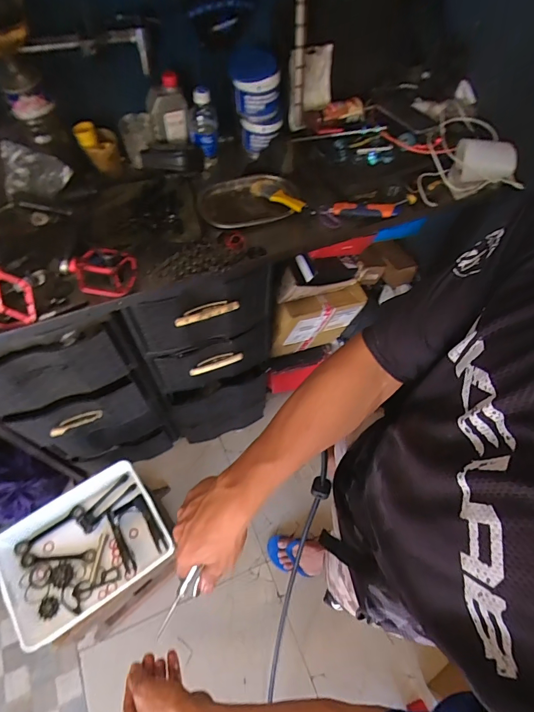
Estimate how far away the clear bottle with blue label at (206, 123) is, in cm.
87.2
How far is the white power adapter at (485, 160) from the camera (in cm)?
87.4
